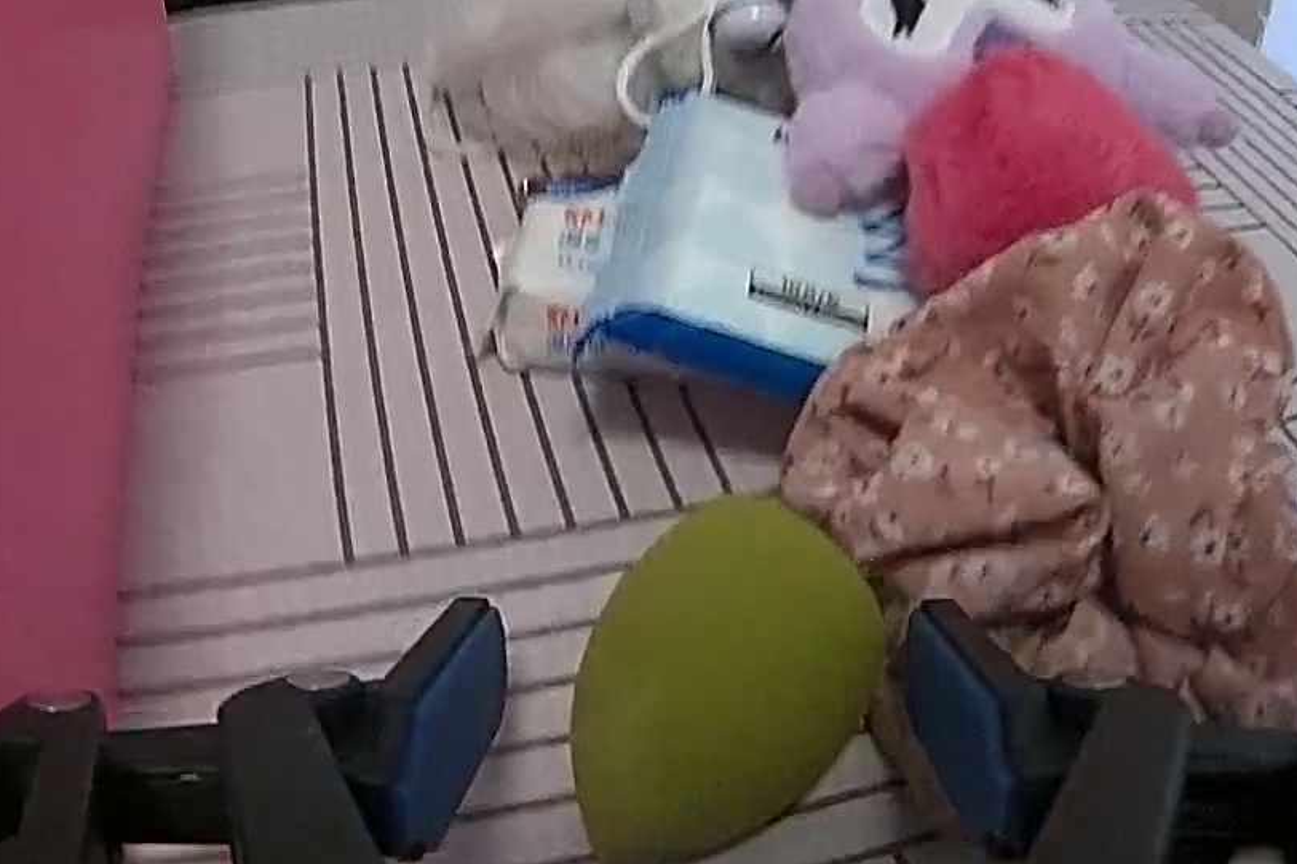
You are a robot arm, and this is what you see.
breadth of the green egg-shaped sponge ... 5.0 centimetres
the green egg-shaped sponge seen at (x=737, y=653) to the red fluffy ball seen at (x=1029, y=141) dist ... 10.4 centimetres
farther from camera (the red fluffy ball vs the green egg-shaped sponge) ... The red fluffy ball
